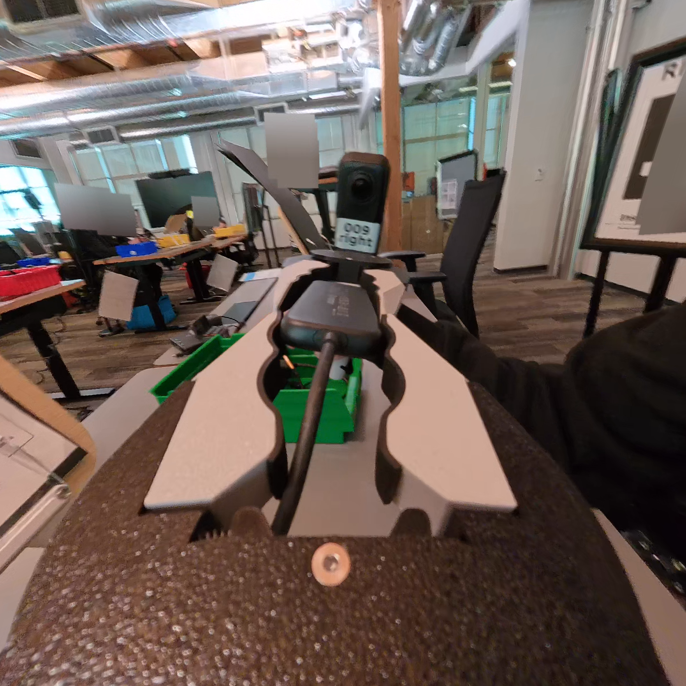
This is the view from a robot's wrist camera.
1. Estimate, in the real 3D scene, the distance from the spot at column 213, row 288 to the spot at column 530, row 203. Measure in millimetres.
They're about 4197 mm apart.
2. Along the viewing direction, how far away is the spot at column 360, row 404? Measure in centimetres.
Maybe 54.0 cm.
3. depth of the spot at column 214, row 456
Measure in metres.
Estimated at 0.070 m.
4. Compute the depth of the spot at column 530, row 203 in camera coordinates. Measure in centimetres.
Its depth is about 366.2 cm.
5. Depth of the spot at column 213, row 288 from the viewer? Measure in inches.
It's about 180.0 in away.
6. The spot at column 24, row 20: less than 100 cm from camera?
No.
